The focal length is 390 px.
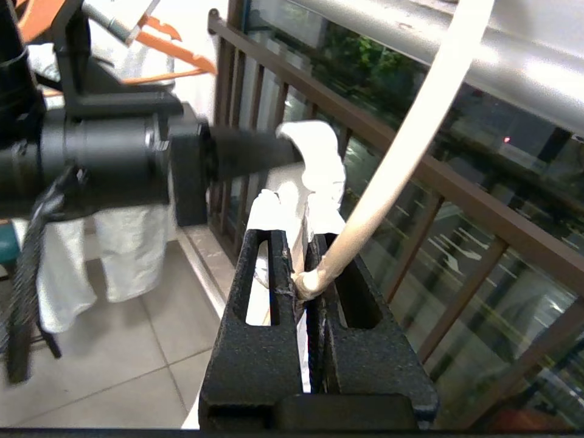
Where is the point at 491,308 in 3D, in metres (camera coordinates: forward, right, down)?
(0.680, 0.325, 0.148)

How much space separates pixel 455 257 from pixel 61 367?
138.6 cm

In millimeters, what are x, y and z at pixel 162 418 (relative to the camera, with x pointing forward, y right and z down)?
(1293, -438, 669)

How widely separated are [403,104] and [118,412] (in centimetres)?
128.5

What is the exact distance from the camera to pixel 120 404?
4.283 ft

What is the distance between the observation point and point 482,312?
69.6cm

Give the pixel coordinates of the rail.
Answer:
(507,67)

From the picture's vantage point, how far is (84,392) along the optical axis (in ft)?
4.32

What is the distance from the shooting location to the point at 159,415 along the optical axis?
4.271 ft

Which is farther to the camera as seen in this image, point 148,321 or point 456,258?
point 148,321

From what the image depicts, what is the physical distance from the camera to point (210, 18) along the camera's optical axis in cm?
118.8

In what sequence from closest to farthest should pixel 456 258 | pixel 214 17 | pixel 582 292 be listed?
pixel 582 292, pixel 456 258, pixel 214 17

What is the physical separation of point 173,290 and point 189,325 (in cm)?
21.8

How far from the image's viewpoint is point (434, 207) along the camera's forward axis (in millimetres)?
705

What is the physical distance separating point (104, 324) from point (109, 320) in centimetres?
2.7

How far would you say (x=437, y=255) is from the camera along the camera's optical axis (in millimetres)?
746

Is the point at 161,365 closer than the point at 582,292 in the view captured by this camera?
No

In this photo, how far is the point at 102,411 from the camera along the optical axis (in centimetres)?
127.7
